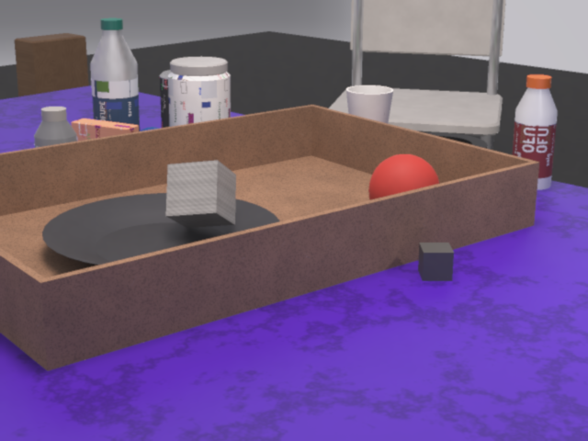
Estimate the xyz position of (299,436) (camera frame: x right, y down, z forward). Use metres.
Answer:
(0.004, 0.151, 0.698)

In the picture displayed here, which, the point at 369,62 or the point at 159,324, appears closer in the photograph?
the point at 159,324

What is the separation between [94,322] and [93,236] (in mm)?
278

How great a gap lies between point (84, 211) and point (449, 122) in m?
1.476

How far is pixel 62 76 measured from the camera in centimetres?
255.2

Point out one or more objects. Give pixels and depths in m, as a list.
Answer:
- cube (201, 194): 1.049 m

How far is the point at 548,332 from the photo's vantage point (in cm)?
86.8

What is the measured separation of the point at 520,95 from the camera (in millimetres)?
5185

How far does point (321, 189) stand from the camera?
4.162ft

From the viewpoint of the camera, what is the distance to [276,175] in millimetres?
1333

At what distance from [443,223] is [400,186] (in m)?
0.071

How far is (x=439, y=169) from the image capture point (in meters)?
1.238

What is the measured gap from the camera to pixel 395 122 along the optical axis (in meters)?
2.457

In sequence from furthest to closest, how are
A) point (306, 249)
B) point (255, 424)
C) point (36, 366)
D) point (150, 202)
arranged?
point (150, 202)
point (306, 249)
point (36, 366)
point (255, 424)

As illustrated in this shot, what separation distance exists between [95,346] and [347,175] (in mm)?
595

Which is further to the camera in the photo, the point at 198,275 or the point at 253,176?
the point at 253,176

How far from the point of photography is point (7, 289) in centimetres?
82.6

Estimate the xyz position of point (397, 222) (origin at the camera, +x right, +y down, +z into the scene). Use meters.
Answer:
(0.103, 0.002, 1.001)
